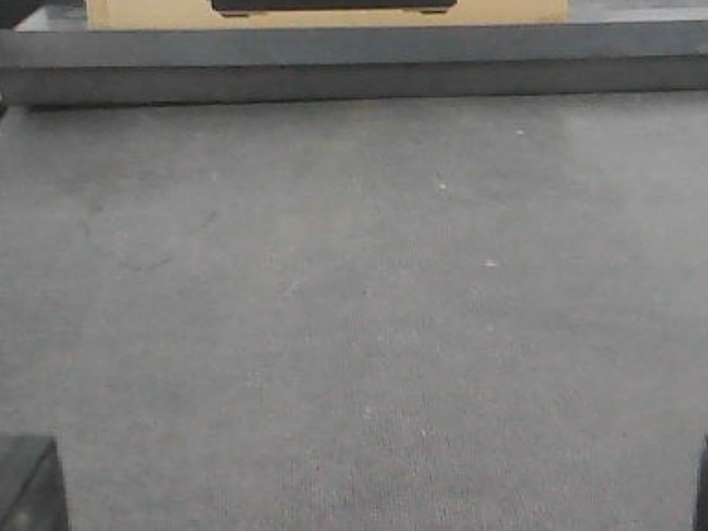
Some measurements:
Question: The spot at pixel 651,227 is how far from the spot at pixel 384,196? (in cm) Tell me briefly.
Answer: The distance from the spot at pixel 384,196 to the spot at pixel 651,227 is 21.6 centimeters.

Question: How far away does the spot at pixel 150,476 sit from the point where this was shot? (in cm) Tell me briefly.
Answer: The estimated depth of the spot at pixel 150,476 from the camera is 52.1 centimeters.

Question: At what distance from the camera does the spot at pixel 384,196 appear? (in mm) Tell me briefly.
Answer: The spot at pixel 384,196 has a depth from the camera of 758 millimeters.

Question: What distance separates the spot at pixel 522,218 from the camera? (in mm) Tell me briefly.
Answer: From the viewpoint of this photo, the spot at pixel 522,218 is 732 millimeters away.

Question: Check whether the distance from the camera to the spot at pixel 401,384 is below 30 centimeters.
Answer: No

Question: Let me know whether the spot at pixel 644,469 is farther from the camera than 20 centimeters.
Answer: Yes

